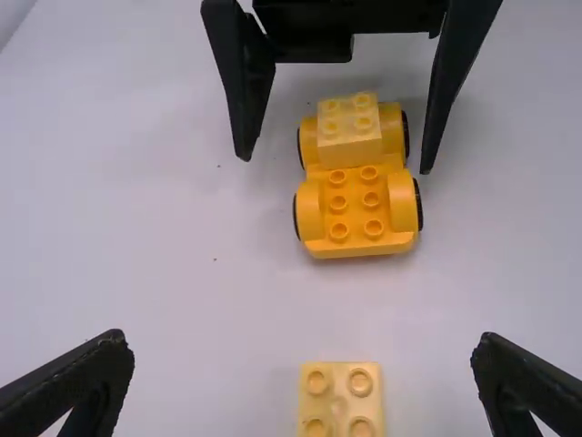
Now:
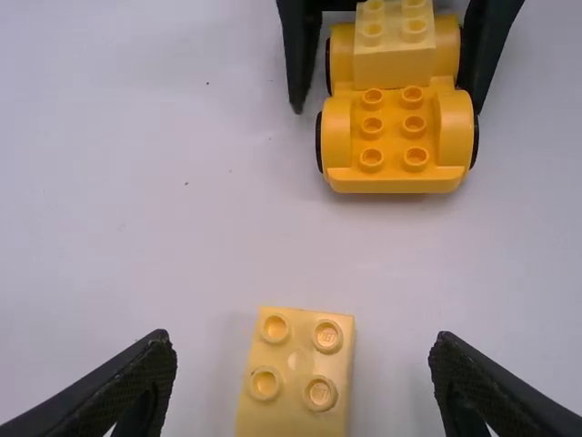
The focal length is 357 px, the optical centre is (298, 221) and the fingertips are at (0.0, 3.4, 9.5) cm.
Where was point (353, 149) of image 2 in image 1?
[324, 224]
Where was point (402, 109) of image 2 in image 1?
[362, 185]
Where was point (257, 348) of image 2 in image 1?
[304, 400]
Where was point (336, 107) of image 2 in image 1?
[307, 192]
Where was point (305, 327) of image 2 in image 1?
[341, 376]
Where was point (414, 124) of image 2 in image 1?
[371, 198]
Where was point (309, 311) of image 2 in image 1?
[342, 363]
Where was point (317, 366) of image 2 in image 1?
[356, 408]
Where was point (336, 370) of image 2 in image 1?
[372, 410]
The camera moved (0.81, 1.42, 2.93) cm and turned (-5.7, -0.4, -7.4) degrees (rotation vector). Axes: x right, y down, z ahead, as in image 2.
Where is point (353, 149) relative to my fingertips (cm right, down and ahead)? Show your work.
In image 1: (324, 224)
Lens distortion: small
Without the rotation = (324, 224) rotated by (5.7, 0.4, 7.4) degrees = (328, 192)
Shift in y = 192 - 149 = 43 px
Pixels from centre = 192 - 221 = -29 px
Depth = (focal length * move down - pixels from centre * move ahead) / shift = (357 * 1.42 - (-29) * 2.93) / 43 = (506.94 - (-84.97)) / 43 = 591.91 / 43 = 13.8 cm
Right of the camera = (x - centre x) * depth / focal length = (353 - 298) * 13.8 / 357 = 2.1 cm
Down from the camera = (y - centre y) * depth / focal length = (149 - 221) * 13.8 / 357 = -2.8 cm
From the fingertips = (right, down, depth) - fingertips = (2.1, -2.8, 13.8) - (0.0, 3.4, 9.5) = (2.1, -6.2, 4.3) cm
Between the fingers? no
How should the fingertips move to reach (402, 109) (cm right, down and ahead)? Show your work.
In image 1: (362, 185)
Lens distortion: small
Without the rotation = (362, 185) rotated by (5.7, 0.4, 7.4) degrees = (372, 158)
Shift in y = 158 - 109 = 49 px
Pixels from centre = 158 - 221 = -63 px
Depth = (focal length * move down - pixels from centre * move ahead) / shift = (357 * 1.42 - (-63) * 2.93) / 49 = (506.94 - (-184.59)) / 49 = 691.53 / 49 = 14.1 cm
Right of the camera = (x - centre x) * depth / focal length = (402 - 298) * 14.1 / 357 = 4.1 cm
Down from the camera = (y - centre y) * depth / focal length = (109 - 221) * 14.1 / 357 = -4.4 cm
From the fingertips = (right, down, depth) - fingertips = (4.1, -4.4, 14.1) - (0.0, 3.4, 9.5) = (4.1, -7.8, 4.6) cm
Between the fingers? no
